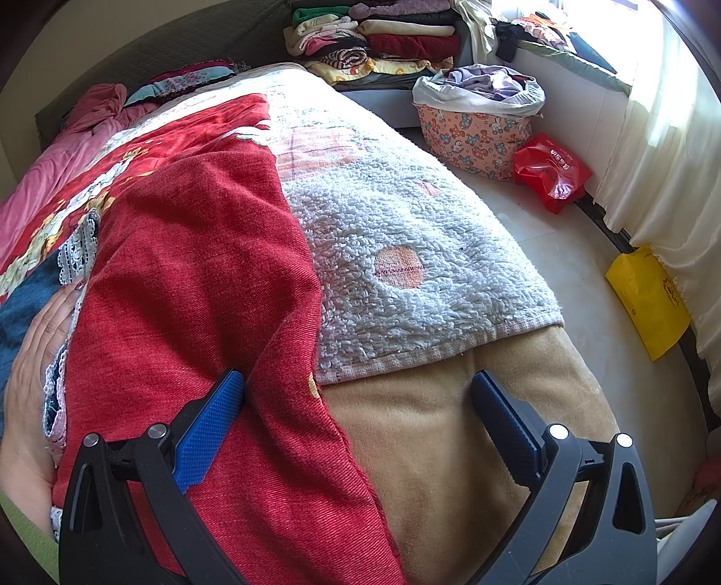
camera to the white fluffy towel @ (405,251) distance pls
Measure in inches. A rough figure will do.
~4 in

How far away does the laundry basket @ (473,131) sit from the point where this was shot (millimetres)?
~880 mm

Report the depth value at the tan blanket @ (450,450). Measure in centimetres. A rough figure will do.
~8 cm

